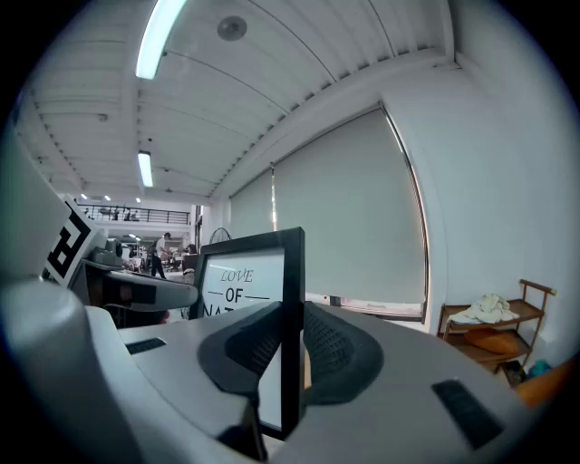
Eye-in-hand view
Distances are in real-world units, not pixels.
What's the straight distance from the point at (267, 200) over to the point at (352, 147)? Roughly 1.73 m.
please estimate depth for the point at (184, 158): It's 2.38 m away.
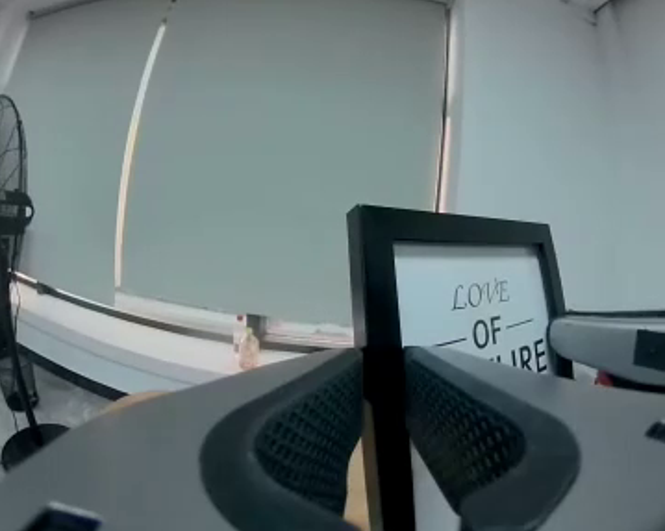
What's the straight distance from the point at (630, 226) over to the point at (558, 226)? Roughly 0.60 m.
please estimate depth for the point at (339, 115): It's 1.52 m away.
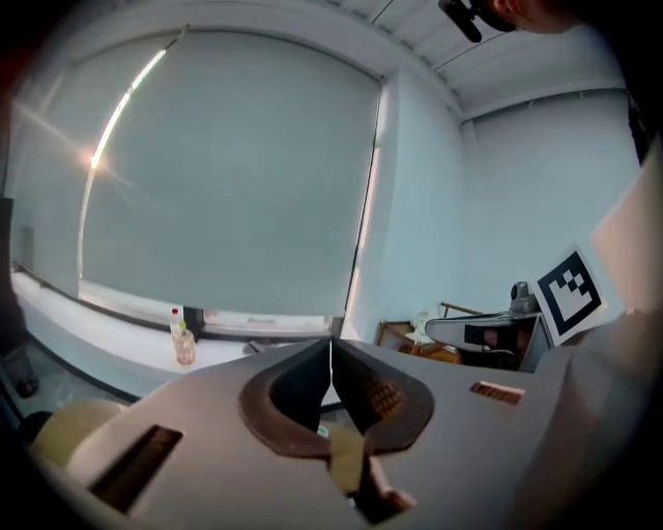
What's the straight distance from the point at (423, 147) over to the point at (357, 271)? Roughly 1.13 m.
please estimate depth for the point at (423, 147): It's 0.98 m away.
